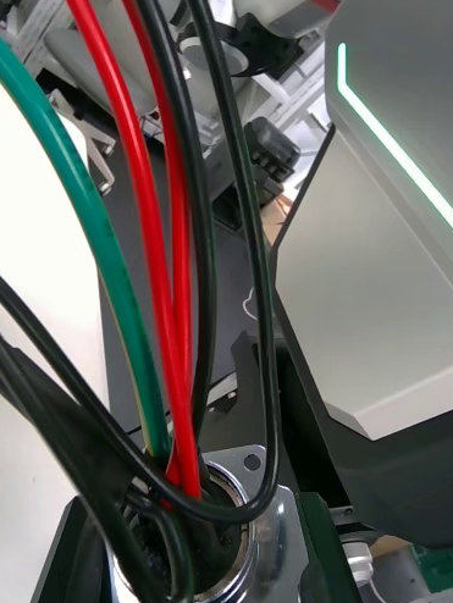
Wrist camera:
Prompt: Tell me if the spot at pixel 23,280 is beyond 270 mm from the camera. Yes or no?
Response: Yes.

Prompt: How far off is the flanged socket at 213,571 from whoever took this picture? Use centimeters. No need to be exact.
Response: 9 cm.

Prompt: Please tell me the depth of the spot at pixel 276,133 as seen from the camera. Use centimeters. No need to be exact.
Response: 295 cm.

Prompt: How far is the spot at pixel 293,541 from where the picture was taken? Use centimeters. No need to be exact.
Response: 10 cm.

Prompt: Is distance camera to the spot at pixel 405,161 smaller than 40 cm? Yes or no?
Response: Yes.

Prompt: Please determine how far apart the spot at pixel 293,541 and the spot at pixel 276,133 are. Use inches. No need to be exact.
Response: 121 in.

